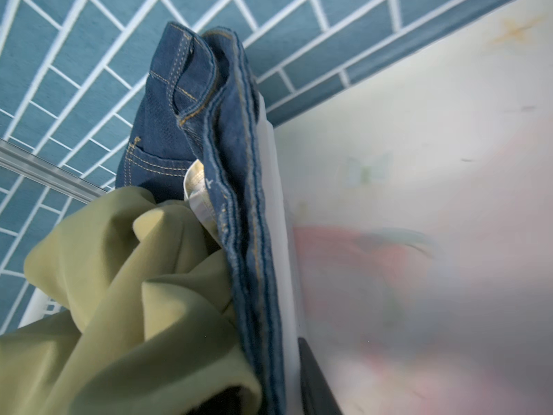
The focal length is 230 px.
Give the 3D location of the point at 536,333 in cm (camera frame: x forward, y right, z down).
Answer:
(12.4, 13.4, 6.1)

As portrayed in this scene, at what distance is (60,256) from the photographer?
14.3cm

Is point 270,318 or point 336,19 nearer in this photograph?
point 270,318

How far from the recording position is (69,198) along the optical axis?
0.491 metres

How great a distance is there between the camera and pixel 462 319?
0.141m

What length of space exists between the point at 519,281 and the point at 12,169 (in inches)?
27.99

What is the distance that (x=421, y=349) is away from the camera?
144mm

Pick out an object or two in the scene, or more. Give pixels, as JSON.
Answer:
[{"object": "dark blue denim skirt", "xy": [180, 107]}]

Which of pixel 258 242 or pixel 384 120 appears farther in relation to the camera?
pixel 384 120

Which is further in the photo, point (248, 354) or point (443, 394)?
point (443, 394)

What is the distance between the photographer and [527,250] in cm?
14.1

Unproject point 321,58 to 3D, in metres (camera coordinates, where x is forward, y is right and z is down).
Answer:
(0.286, 0.053, -0.164)

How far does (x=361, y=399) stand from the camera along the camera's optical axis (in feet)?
0.483

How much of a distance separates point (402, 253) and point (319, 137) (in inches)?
5.93

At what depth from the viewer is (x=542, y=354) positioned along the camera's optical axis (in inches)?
4.71

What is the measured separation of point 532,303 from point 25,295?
0.668m

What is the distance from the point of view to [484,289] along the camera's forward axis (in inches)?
5.61

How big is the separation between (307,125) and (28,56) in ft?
1.199
